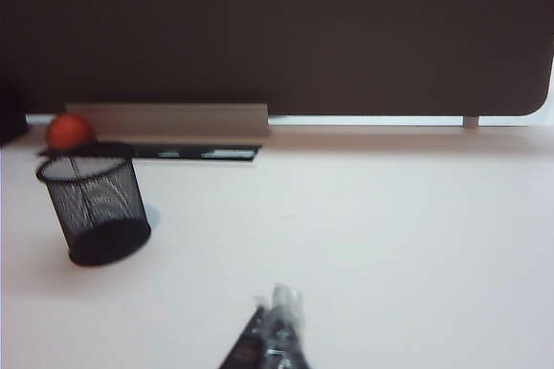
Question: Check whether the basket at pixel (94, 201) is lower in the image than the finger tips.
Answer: no

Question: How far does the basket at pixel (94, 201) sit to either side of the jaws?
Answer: left 21 cm

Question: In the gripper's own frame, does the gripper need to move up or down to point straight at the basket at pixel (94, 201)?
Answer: down

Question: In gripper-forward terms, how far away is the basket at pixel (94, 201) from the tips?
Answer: 27 cm

